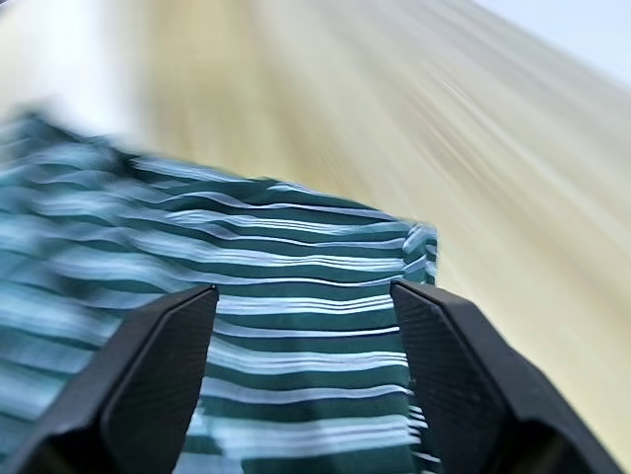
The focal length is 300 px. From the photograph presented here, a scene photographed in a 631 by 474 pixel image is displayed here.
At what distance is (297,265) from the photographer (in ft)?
0.632

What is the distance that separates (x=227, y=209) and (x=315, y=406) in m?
0.149

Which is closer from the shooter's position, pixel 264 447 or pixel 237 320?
pixel 264 447

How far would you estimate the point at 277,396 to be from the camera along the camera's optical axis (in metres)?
0.148

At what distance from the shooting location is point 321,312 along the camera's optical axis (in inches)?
6.91

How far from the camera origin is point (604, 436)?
0.157 meters

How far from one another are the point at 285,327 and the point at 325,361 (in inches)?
1.15

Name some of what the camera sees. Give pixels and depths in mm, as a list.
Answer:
- striped fabric (256, 246): 201 mm

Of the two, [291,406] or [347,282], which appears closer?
[291,406]

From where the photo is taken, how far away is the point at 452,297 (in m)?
0.075

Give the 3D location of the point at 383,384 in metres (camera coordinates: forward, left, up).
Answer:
(0.155, -0.036, -0.066)

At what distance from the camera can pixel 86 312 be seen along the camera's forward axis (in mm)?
163

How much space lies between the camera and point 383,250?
0.209 metres

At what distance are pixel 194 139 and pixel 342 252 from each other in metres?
0.169

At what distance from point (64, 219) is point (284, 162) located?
0.162 m

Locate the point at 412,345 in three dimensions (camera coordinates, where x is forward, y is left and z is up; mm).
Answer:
(85, -28, -25)

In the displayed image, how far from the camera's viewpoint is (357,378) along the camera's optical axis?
0.512 ft

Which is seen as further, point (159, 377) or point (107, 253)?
point (107, 253)
